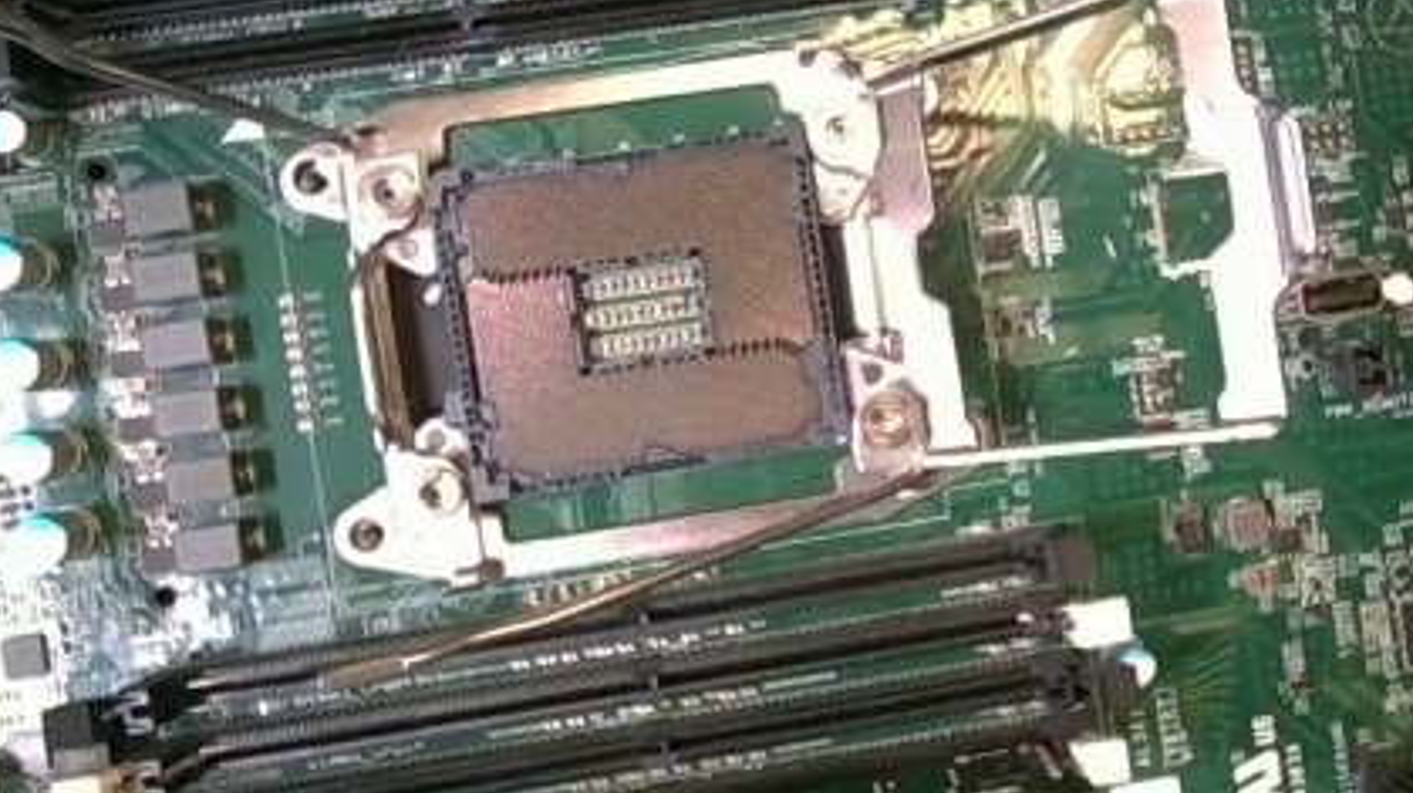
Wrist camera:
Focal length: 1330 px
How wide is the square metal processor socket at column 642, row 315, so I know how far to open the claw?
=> 5.8 centimetres.
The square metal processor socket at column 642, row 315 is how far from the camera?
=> 21.2 centimetres.
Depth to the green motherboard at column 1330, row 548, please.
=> 22.3 centimetres.
